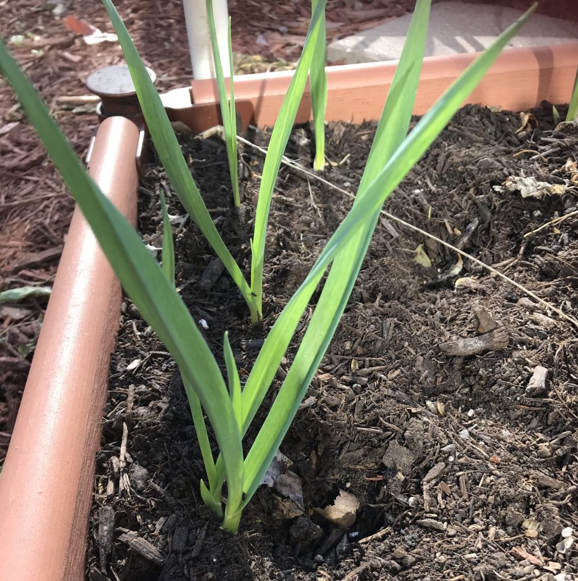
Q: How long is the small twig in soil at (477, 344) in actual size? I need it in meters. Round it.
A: Based on the photo, the length of the small twig in soil at (477, 344) is estimated at 0.06 m.
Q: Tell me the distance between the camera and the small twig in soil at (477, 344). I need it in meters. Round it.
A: Looking through the camera, the small twig in soil at (477, 344) is about 0.68 m away.
